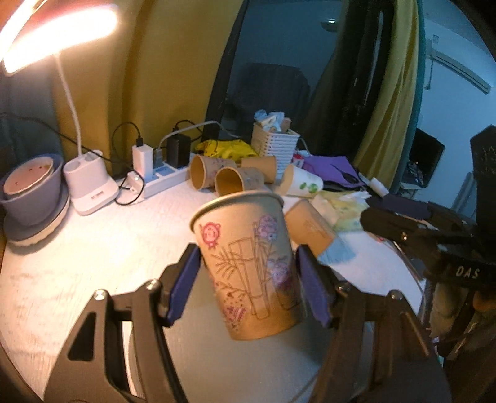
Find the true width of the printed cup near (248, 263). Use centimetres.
4.9
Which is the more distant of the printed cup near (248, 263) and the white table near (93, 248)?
white table
